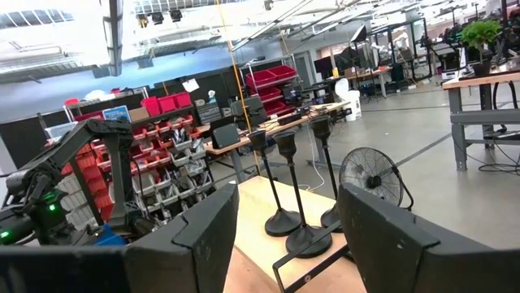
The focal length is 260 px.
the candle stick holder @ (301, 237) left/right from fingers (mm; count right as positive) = 47
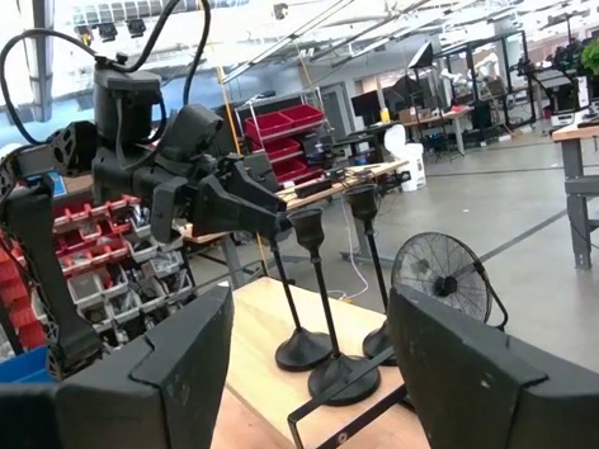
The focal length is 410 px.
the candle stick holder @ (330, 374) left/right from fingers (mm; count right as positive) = 47
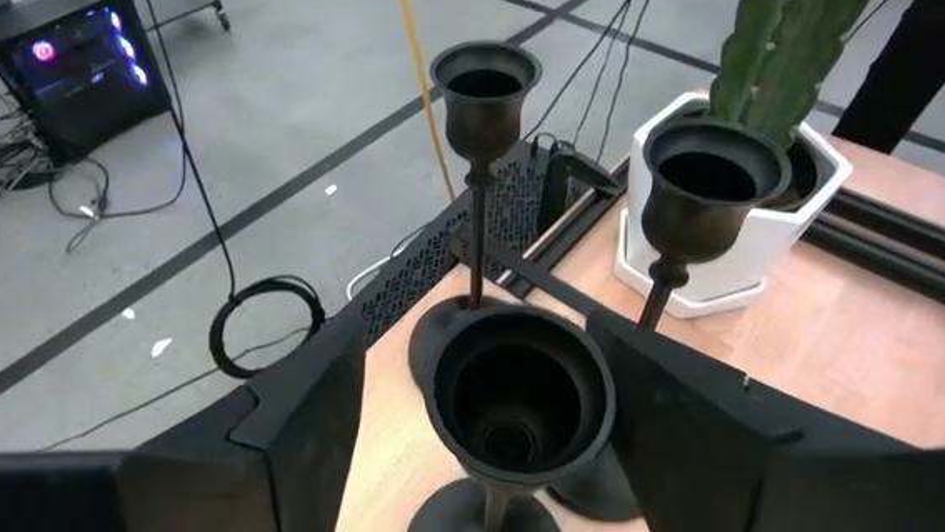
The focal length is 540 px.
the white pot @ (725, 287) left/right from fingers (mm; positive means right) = 232
